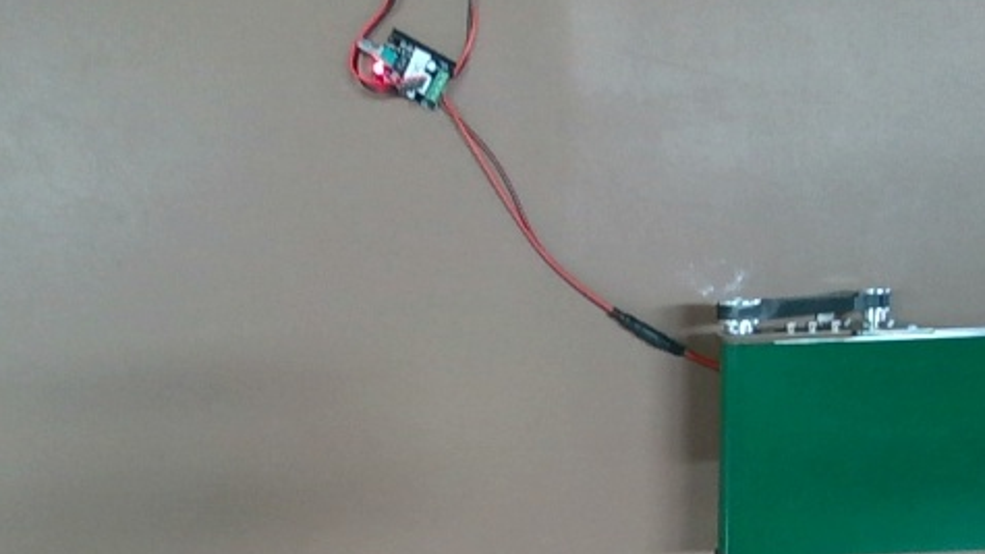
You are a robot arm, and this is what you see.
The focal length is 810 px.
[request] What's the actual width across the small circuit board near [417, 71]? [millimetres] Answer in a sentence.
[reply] Width-wise, the small circuit board near [417, 71] comes in at 33 mm.
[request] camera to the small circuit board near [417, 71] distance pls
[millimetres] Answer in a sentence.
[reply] The distance between the lens and the small circuit board near [417, 71] is 539 mm.
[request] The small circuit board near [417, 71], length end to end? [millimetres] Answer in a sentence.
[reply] At full length, the small circuit board near [417, 71] measures close to 63 mm.
